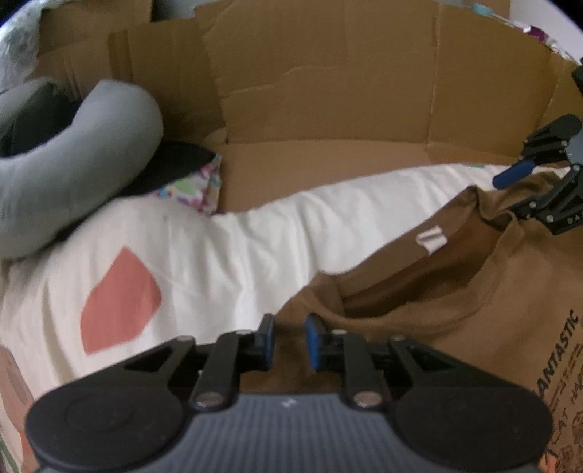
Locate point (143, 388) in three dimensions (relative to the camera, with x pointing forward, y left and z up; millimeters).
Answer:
(57, 39, -36)

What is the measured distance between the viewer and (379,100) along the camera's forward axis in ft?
0.95

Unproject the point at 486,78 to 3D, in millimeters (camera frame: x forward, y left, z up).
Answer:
(229, -257, 233)

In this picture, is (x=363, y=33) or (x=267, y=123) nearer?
(x=363, y=33)

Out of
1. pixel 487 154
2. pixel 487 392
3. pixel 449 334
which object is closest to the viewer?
pixel 487 392

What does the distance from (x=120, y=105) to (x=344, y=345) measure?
27.0 cm

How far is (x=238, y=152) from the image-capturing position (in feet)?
1.13

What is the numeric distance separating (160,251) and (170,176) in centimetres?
10.1

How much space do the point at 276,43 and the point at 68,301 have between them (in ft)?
1.08

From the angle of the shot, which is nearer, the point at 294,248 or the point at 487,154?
the point at 294,248

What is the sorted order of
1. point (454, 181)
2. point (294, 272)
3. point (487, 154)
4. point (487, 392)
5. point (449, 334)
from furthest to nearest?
point (487, 154) → point (454, 181) → point (294, 272) → point (449, 334) → point (487, 392)

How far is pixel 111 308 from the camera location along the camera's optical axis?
0.15 meters

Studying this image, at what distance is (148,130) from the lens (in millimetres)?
214

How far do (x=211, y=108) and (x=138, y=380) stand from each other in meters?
0.36

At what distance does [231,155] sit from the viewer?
1.122ft

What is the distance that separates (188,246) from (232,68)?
0.24 m

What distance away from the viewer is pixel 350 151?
32.3 centimetres

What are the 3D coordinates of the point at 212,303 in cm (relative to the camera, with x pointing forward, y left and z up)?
(18.0, 5.6, -3.5)

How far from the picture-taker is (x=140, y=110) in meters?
0.21

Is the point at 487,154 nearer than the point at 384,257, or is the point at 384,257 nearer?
the point at 384,257

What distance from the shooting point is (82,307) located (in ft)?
0.47

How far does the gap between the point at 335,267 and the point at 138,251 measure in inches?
5.74

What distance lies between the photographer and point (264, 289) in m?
0.19
